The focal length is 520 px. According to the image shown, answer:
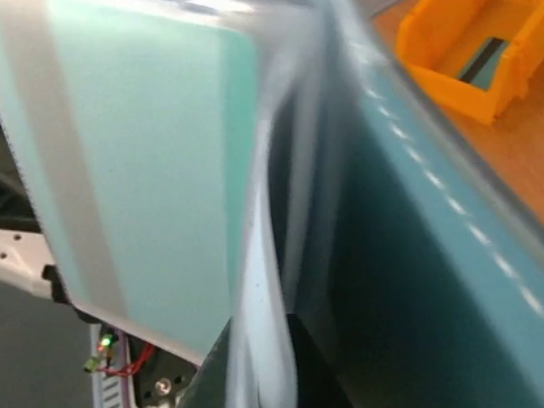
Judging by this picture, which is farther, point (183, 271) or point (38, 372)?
point (38, 372)

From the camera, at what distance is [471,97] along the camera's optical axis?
47.8cm

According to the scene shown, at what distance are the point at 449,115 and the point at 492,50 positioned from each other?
8.9cm

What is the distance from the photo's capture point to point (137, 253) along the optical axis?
0.133 m

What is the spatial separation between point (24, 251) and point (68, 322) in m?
0.208

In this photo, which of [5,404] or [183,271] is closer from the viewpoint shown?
[183,271]

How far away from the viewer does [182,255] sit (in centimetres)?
12.7

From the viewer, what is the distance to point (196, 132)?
10.2cm

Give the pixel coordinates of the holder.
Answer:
(462,280)

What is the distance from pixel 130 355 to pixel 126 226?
1.468ft

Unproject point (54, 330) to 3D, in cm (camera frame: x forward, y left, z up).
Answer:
(61.3, 25.7, -14.8)

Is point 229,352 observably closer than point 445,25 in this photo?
Yes

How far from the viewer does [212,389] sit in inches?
2.60

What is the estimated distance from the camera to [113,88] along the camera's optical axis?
0.101 meters

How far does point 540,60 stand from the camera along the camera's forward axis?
501 millimetres

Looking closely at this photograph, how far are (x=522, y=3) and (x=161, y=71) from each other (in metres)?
0.574

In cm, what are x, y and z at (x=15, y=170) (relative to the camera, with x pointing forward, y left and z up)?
(12.6, 6.4, 0.8)

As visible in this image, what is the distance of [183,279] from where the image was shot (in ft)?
0.434
